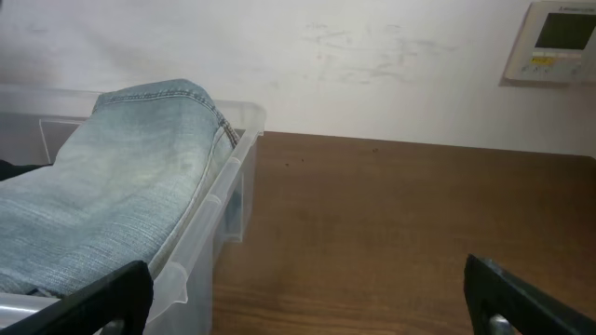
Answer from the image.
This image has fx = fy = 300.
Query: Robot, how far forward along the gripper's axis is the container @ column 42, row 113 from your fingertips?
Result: ~11.5 in
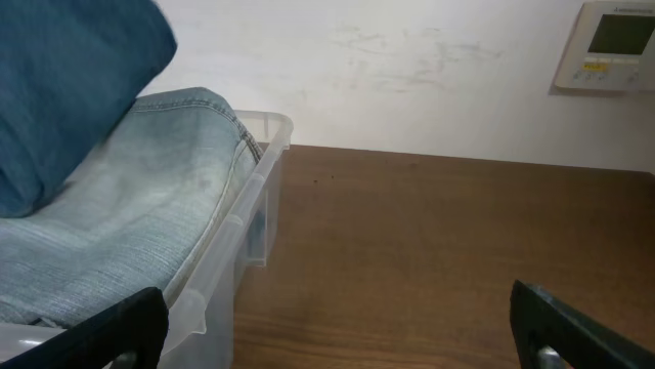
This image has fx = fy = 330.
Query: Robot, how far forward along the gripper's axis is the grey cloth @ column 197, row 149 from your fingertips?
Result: ~7.0 in
